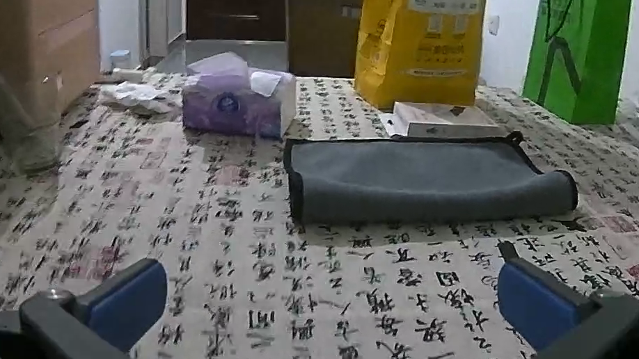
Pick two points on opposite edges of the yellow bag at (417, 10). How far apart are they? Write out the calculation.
True size ≈ 18.8 cm
Opposite edges: (363, 5), (483, 18)
Apparent size = √((483 − 363)² + (18 − 5)²) = 121 px
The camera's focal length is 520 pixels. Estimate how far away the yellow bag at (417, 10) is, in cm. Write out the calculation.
Distance = focal length × true size ÷ apparent size = 520 × 18.8 ÷ 121 = 80.8 cm
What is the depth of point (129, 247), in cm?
39.3
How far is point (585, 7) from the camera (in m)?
0.744
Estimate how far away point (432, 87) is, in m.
0.775
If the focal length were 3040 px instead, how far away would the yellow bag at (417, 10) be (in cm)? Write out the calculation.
Distance = focal length × true size ÷ apparent size = 3040 × 18.8 ÷ 121 = 472.3 cm
